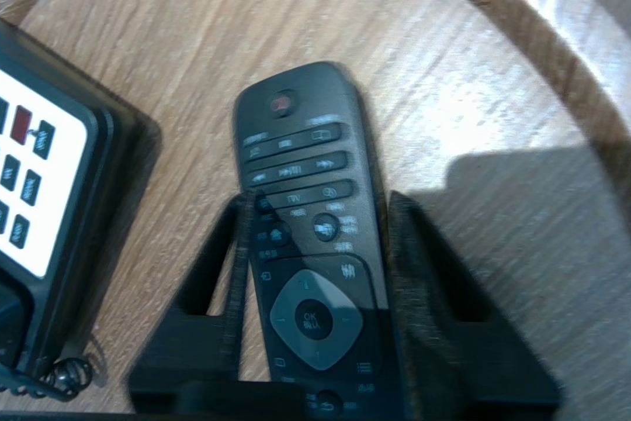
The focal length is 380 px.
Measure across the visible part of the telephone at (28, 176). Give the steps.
True span ≈ 16.0 cm
Edges: (28, 37), (28, 392)
Span in pixels = 392 - 37 = 355 px
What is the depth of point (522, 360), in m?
0.063
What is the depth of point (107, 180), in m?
0.158
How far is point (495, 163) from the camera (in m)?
0.121
